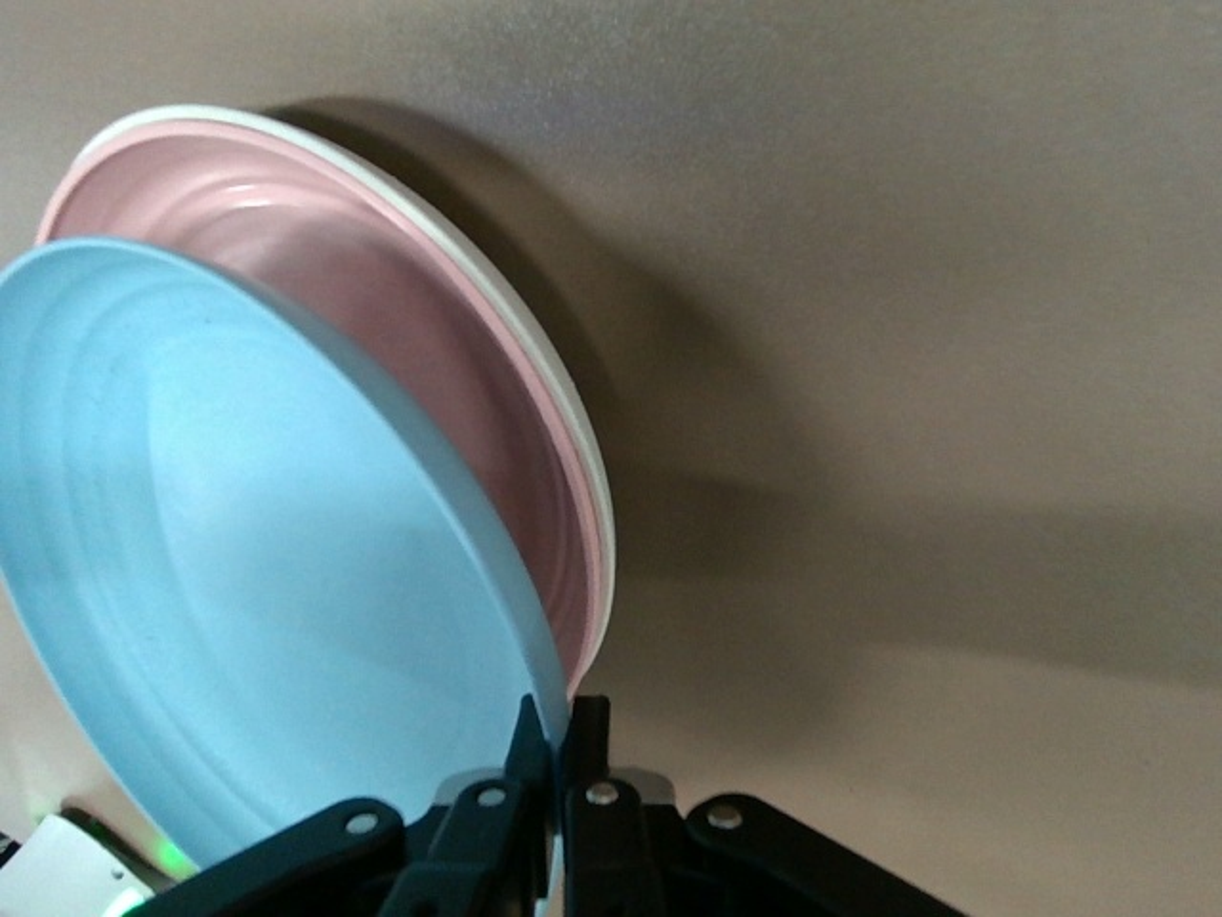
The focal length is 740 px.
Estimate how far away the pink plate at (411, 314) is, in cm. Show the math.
Actual span ~ 15.6 cm
Edge pixels: (114, 123), (613, 547)
Span in pixels = sqrt((613 - 114)**2 + (547 - 123)**2) = 655 px
Distance = focal length * actual span / span in pixels = 740 * 15.6 / 655 = 17.6 cm
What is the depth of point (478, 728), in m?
0.176
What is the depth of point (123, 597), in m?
0.209
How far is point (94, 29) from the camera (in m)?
0.203
